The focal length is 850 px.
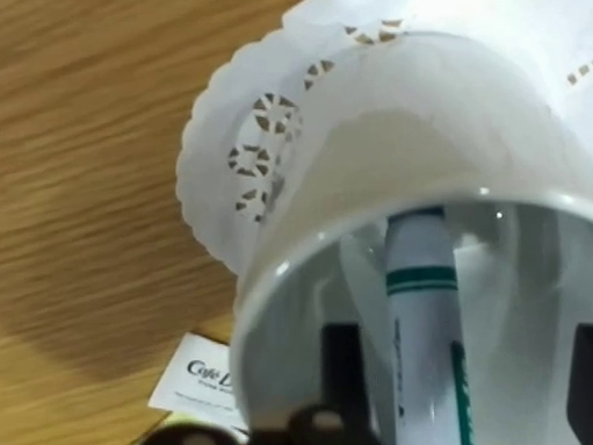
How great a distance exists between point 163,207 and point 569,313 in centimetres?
12.2

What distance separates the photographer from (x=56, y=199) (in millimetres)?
257

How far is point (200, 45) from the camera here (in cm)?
22.9

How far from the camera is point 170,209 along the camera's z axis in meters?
0.260

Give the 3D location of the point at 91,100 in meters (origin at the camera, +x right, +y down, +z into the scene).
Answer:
(-0.057, -0.033, 0.239)

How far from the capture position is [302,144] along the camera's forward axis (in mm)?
213

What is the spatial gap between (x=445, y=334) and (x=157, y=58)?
4.17 inches

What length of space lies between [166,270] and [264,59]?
7.9 centimetres

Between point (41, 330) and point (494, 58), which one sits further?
point (41, 330)

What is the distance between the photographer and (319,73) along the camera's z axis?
23.3 centimetres

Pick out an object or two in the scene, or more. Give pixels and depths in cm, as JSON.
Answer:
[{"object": "white cup", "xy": [433, 141], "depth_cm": 16.7}, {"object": "green marker", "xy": [429, 374], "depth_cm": 19.2}]

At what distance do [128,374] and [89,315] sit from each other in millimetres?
30

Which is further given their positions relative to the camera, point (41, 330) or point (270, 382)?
point (41, 330)

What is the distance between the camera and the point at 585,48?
0.758ft

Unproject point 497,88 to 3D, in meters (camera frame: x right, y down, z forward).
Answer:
(0.047, -0.031, 0.200)

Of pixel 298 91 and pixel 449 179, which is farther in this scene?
pixel 298 91

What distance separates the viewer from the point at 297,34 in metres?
0.226

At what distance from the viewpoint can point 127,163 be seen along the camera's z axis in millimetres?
250
